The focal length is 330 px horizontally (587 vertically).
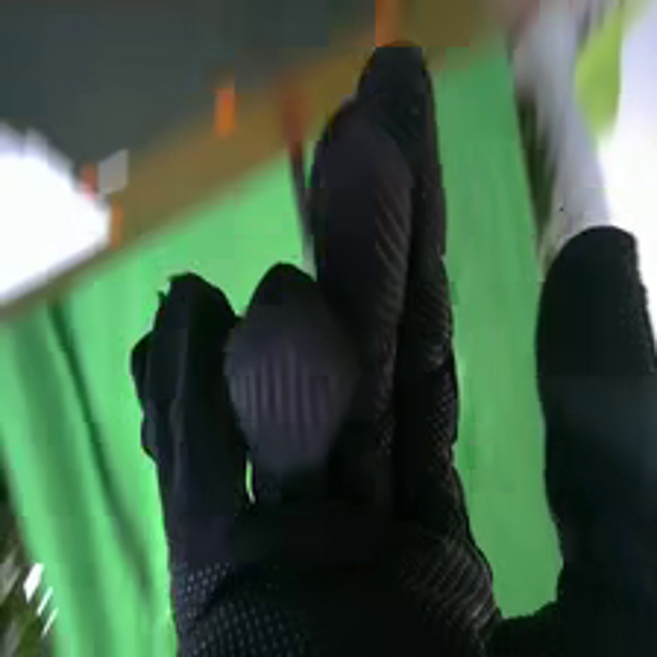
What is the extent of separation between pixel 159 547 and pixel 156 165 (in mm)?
1108

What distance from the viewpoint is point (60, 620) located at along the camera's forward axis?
1.116 m

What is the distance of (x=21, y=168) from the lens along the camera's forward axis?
21.8 cm

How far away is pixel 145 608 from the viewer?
1149mm

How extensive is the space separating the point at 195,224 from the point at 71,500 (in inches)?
26.86

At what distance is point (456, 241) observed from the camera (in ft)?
4.148

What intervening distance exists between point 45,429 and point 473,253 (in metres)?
1.570

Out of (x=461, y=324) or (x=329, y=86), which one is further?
(x=461, y=324)

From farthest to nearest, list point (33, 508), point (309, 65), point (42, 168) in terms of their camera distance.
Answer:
1. point (33, 508)
2. point (309, 65)
3. point (42, 168)

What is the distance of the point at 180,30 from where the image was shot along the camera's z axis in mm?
203

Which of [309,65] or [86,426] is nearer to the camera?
[309,65]

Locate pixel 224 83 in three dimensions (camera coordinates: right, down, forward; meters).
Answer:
(-0.084, -0.106, 0.257)

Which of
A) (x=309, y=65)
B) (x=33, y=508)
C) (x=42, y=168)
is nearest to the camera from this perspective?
(x=42, y=168)

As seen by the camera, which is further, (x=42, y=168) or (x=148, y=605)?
(x=148, y=605)

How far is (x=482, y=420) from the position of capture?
126.0 cm

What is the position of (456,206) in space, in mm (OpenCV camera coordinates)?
(476, -258, 1266)

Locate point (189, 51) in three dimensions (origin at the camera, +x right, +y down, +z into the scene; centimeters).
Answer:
(-9.4, -10.2, 21.8)

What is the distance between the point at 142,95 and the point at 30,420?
128.0 cm

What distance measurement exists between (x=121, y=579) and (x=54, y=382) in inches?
17.61

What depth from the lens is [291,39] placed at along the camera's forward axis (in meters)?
0.260

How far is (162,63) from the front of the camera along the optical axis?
0.703 ft

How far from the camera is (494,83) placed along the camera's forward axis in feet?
4.209

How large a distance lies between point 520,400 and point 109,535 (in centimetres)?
153.7
